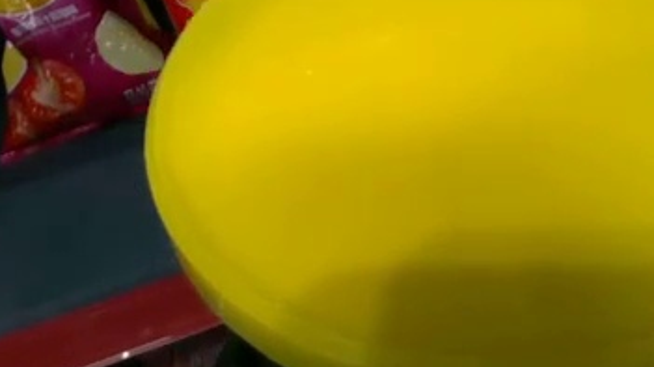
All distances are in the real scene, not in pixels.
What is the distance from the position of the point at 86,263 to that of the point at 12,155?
17.0 cm

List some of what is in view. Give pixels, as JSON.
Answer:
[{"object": "yellow-lidded can", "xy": [479, 148]}]

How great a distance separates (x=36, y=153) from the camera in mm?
516

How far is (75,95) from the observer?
1.649ft

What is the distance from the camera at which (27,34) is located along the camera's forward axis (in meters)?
0.49

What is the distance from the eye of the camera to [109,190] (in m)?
0.46

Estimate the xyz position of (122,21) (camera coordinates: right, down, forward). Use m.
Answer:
(-0.157, -0.125, 0.504)

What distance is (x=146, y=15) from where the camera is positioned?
1.706 feet

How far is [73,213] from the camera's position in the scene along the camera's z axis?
44.5 centimetres

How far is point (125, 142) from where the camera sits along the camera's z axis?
1.631 ft

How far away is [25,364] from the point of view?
377 millimetres

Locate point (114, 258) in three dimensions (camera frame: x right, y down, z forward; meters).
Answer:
(-0.131, 0.048, 0.397)
